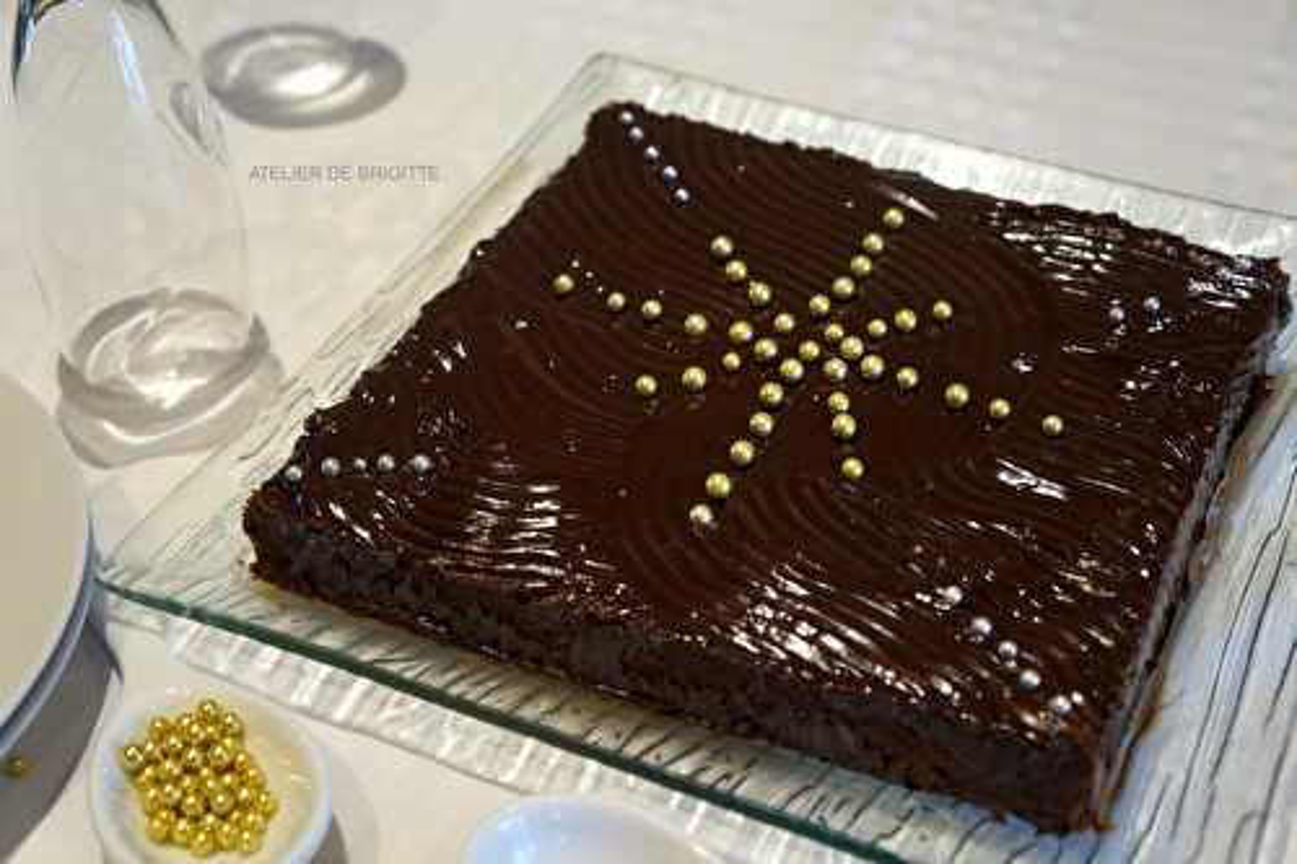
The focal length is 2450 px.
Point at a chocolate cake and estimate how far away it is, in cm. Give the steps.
Position in the image: (800, 455)
Edge pixels: (309, 432), (1212, 478)
Apparent span = √((1212 - 309)² + (478 - 432)²) = 904 px
Real span ≈ 21.0 cm
Depth = focal length · real span / apparent span = 2450 · 21.0 / 904 = 56.9 cm
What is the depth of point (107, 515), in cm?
62.1
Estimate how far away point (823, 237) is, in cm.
62.6
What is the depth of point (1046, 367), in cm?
58.3
